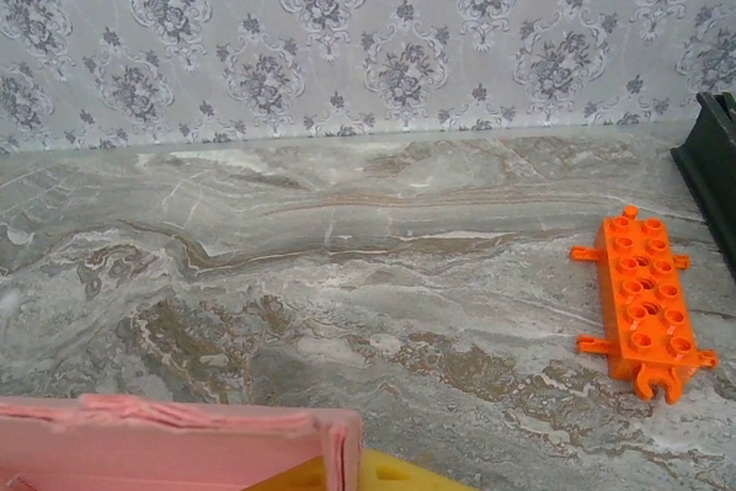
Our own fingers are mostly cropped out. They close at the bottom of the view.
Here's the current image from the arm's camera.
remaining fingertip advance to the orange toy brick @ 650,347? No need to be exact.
4in.

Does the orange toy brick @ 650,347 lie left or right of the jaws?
Right.

